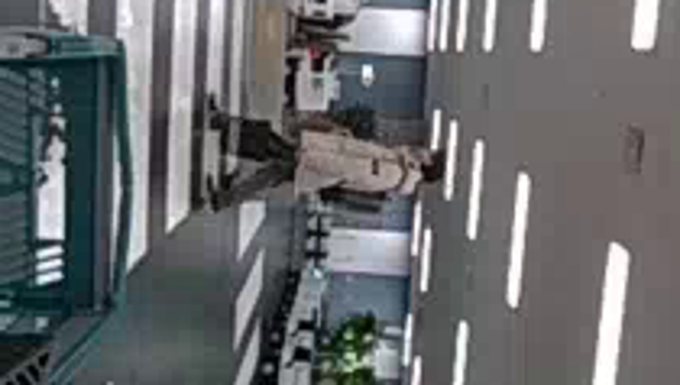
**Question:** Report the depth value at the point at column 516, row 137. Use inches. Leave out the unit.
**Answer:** 272.1

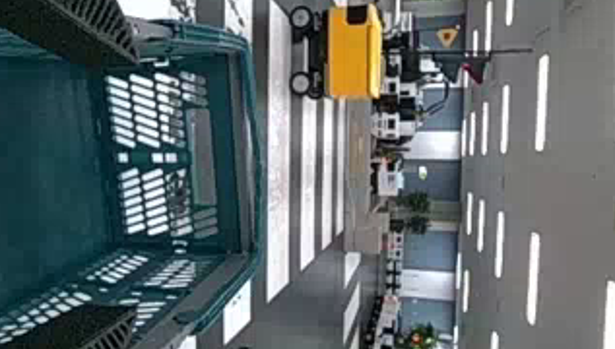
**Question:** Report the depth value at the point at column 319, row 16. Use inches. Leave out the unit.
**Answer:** 137.3

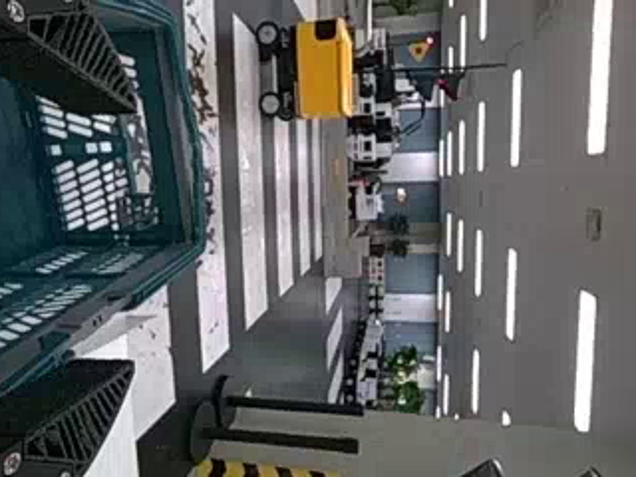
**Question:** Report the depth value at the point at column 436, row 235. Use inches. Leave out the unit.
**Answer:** 552.1

